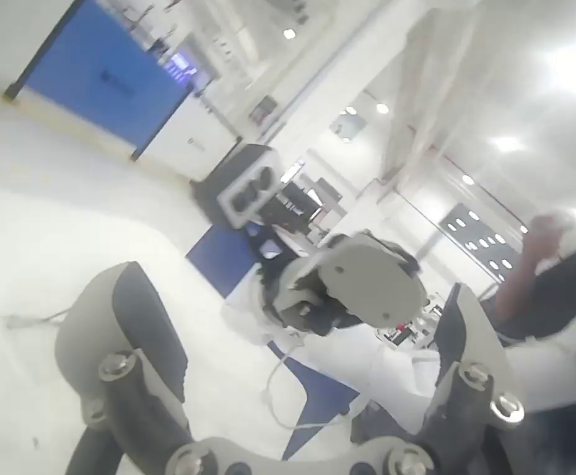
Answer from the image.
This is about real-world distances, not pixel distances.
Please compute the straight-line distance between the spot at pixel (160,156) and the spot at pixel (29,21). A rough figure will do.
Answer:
~183cm.
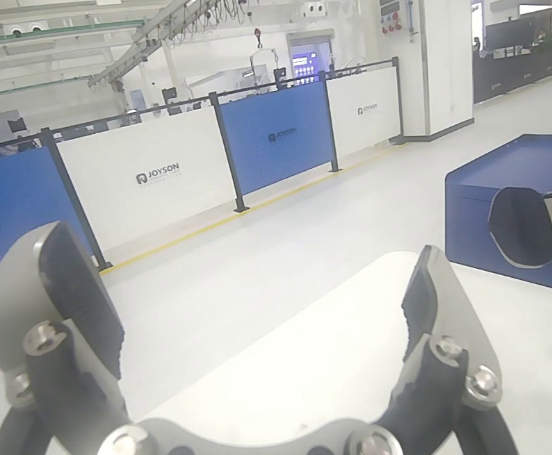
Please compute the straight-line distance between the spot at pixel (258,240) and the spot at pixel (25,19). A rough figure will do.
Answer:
~480cm.
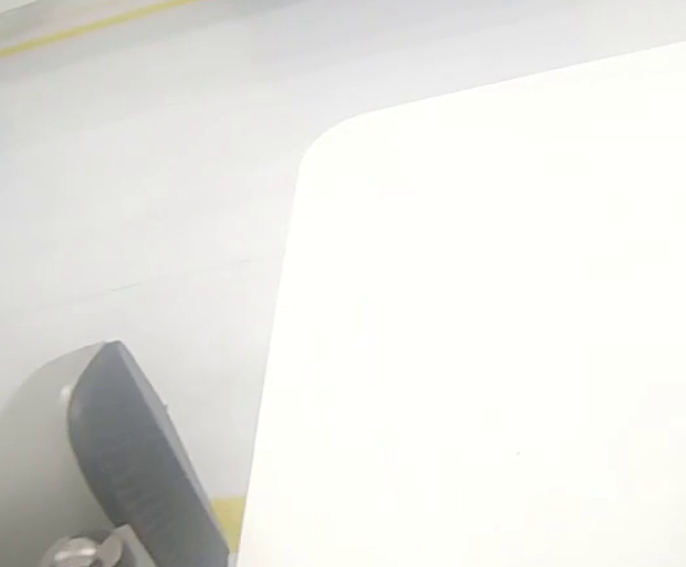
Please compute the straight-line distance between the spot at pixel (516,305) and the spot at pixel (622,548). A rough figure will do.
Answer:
~14cm.
